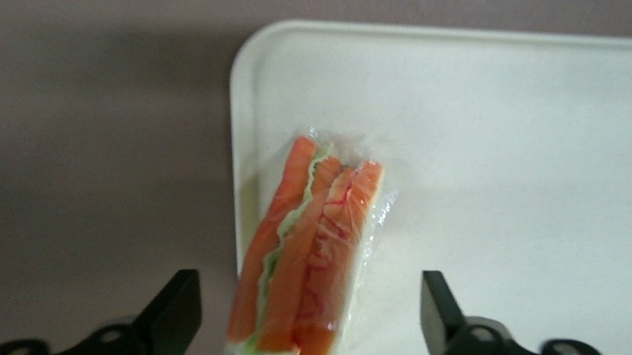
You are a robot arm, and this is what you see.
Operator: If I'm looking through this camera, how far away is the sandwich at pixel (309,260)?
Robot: Roughly 16.9 centimetres
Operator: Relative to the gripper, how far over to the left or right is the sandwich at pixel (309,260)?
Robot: 0.2 centimetres left
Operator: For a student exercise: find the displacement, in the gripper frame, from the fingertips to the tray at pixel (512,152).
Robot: 11.1 centimetres right / 3.5 centimetres up / 8.5 centimetres forward
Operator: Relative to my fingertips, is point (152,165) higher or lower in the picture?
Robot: Higher
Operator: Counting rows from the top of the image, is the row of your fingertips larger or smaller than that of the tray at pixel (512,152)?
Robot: Larger
